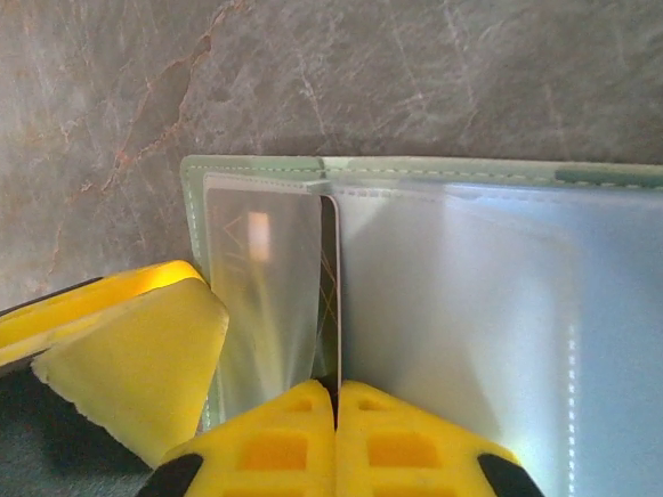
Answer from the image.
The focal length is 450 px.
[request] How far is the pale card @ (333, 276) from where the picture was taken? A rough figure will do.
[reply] 9 cm
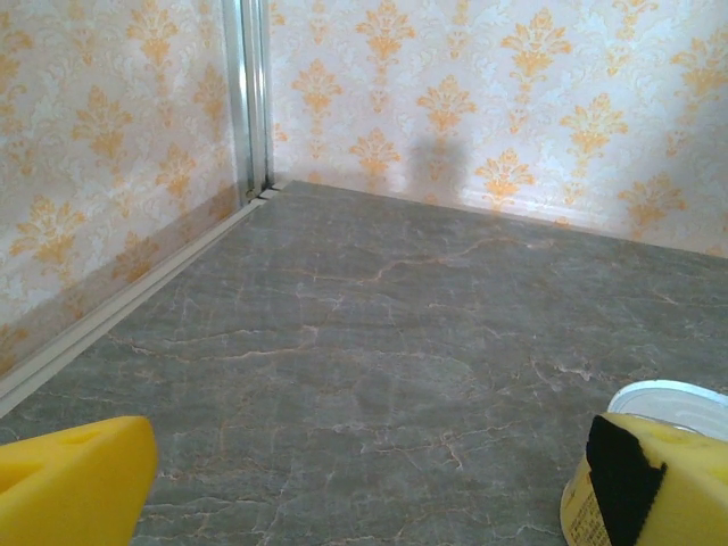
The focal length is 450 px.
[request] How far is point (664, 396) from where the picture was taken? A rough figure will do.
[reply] 18 cm
